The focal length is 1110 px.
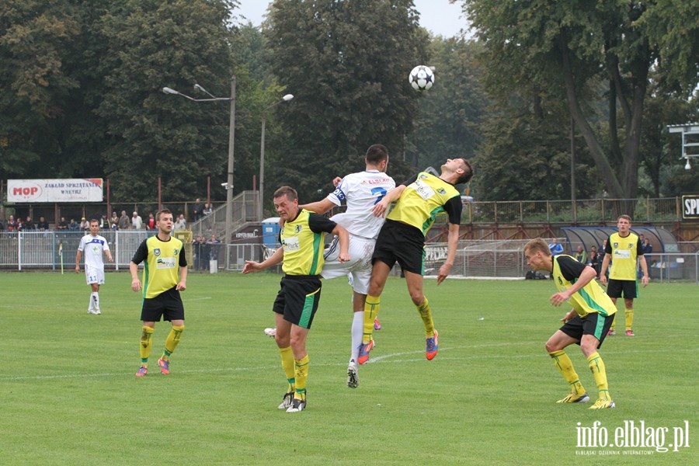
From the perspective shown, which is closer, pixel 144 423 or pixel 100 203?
pixel 144 423

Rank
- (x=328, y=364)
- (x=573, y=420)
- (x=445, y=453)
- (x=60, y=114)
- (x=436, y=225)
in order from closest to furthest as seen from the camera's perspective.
(x=445, y=453) < (x=573, y=420) < (x=328, y=364) < (x=436, y=225) < (x=60, y=114)

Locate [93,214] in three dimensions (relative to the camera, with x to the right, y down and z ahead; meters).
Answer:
(-14.94, -1.07, 64.69)

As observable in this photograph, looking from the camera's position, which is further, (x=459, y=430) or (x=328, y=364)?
(x=328, y=364)

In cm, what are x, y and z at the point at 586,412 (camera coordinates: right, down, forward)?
(242, 182, 1129)

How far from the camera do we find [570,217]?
193 ft

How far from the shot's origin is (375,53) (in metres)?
76.7

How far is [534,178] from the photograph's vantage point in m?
73.1

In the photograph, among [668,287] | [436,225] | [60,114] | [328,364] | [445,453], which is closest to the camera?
[445,453]

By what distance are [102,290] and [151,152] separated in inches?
1322

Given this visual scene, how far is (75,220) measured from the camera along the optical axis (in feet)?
211

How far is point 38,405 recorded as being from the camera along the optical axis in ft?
39.9

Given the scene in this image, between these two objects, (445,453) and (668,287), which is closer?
(445,453)

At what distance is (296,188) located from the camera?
76.9m

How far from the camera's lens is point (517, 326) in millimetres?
23547

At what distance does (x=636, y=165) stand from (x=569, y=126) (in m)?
10.5

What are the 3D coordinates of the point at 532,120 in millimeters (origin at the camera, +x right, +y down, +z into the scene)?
(12452, -7641, 75438)

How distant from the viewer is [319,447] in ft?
31.2

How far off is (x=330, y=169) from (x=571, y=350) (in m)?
58.4

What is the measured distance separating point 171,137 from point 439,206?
60503 mm

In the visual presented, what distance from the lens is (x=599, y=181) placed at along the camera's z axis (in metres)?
78.9

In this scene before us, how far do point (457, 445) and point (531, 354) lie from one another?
27.0 ft

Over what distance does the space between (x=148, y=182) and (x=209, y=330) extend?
1974 inches
